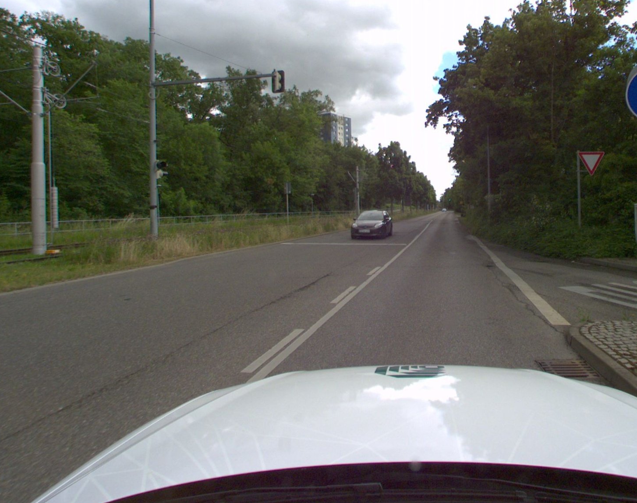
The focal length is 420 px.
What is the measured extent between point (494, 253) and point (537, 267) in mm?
3580

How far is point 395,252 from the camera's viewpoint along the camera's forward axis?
15044 millimetres

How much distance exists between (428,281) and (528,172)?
12.6 metres

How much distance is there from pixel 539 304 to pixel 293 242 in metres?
15.9

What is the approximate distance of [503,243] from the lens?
1717 cm

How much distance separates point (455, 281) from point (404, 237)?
14.3m

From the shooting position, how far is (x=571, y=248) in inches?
450

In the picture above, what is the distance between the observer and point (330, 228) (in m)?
29.6

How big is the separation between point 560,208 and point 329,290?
8953mm

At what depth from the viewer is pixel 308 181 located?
199 feet

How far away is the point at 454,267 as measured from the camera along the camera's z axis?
1086 centimetres

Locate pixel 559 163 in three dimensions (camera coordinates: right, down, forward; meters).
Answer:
(9.55, -3.42, 15.39)

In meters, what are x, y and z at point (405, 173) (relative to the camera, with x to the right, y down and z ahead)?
(13.91, -12.53, 68.08)

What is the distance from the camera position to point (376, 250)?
16.1 metres

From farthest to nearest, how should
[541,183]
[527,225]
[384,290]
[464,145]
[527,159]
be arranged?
[464,145], [527,159], [541,183], [527,225], [384,290]

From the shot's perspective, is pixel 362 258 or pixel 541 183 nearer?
pixel 362 258

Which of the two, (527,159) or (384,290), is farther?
(527,159)

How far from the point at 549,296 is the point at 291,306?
14.3 ft

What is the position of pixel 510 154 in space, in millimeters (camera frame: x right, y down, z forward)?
(9116, -4533, 18933)

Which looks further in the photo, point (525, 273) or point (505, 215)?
point (505, 215)

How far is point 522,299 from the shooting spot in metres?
6.80

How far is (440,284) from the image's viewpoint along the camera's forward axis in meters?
8.37

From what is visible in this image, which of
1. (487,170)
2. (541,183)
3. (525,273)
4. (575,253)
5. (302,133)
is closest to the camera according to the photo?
(525,273)
